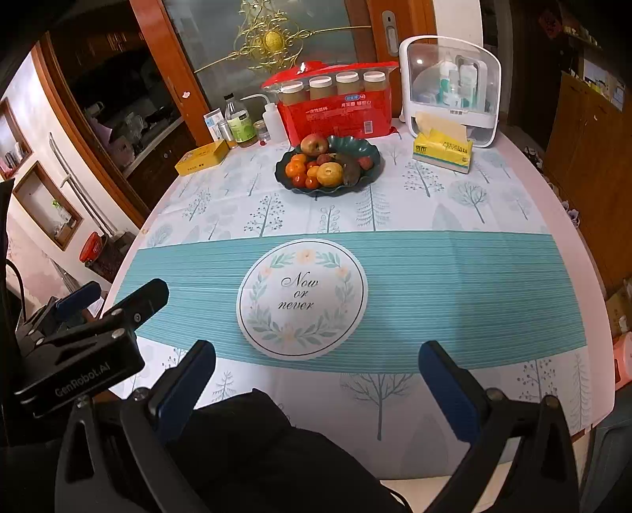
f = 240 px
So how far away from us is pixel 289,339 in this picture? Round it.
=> Approximately 33 cm.
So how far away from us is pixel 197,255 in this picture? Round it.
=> Approximately 46 cm.
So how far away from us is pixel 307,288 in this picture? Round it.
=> Approximately 37 cm.
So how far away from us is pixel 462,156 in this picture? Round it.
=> Approximately 41 cm.
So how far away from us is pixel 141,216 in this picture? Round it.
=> Approximately 117 cm.
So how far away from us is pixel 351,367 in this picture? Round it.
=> Approximately 29 cm.
